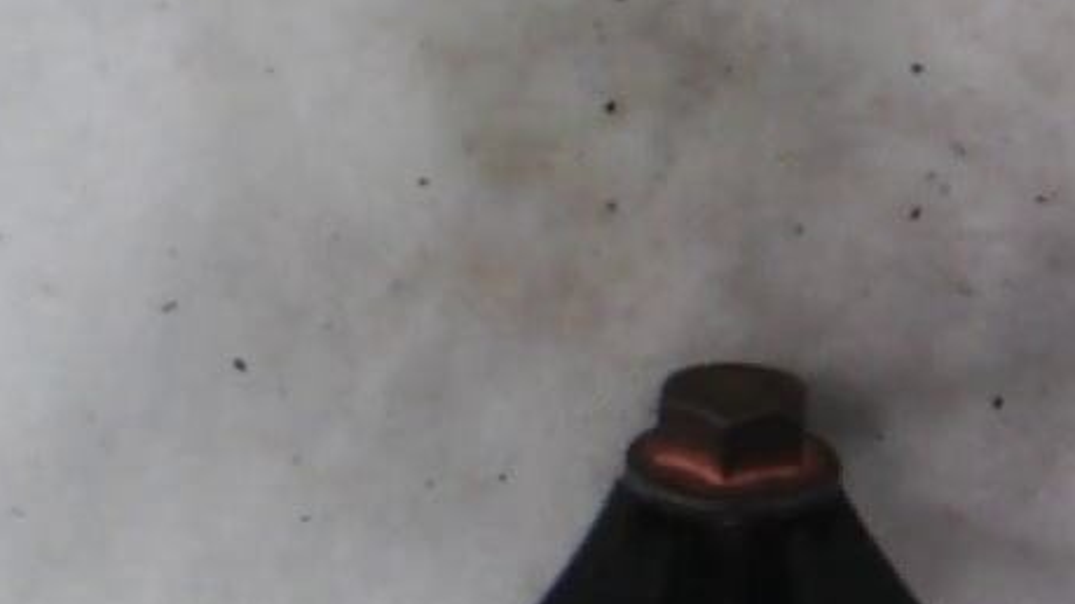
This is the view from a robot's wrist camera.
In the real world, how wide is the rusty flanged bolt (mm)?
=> 17 millimeters.
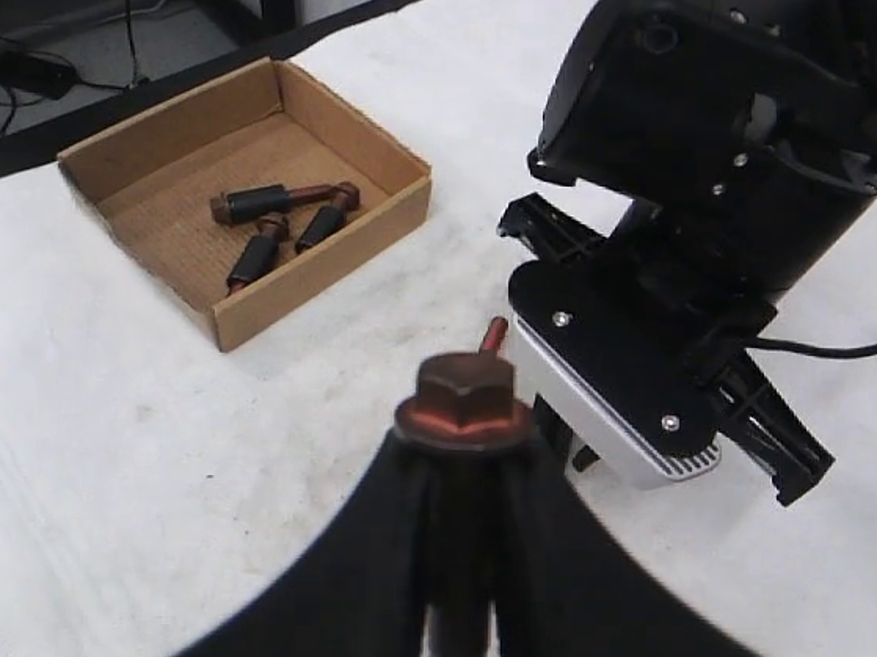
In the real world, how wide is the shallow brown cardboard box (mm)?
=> 161 millimeters.
